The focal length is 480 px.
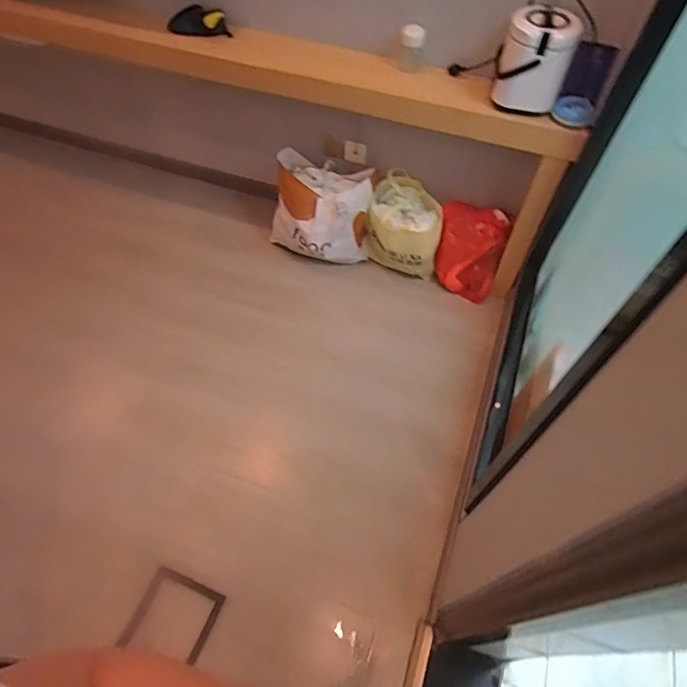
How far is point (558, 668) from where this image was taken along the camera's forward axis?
1.214 meters

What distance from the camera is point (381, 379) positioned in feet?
6.785

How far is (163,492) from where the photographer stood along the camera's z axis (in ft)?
6.564

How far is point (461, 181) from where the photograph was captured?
5.942 feet

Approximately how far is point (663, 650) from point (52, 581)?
189.1 centimetres

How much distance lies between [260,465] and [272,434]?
0.144 metres

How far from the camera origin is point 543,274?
1522 mm

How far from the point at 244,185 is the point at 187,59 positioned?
1.681 feet

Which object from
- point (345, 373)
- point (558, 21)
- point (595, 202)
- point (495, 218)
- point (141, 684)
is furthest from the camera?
point (345, 373)

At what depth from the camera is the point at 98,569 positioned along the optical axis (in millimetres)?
1797

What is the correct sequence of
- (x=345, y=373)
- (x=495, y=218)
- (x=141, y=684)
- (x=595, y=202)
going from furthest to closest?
1. (x=345, y=373)
2. (x=495, y=218)
3. (x=595, y=202)
4. (x=141, y=684)

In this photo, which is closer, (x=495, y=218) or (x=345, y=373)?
(x=495, y=218)

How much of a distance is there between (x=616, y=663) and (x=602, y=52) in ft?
5.170

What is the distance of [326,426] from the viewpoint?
6.979 ft

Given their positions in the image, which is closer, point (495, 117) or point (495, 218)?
point (495, 117)

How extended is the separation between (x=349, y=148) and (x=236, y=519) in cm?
156.6

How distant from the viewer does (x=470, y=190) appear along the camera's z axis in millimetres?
1827

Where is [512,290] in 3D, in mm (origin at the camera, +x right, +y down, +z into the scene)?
(607, -189, 1716)

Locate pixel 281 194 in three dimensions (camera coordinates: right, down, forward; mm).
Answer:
(-231, -553, 1777)

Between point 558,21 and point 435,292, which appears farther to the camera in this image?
point 435,292

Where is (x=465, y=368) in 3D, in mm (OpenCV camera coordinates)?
(477, 97, 1864)

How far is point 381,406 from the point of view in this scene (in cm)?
205.6

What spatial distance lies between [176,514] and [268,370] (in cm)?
71.4
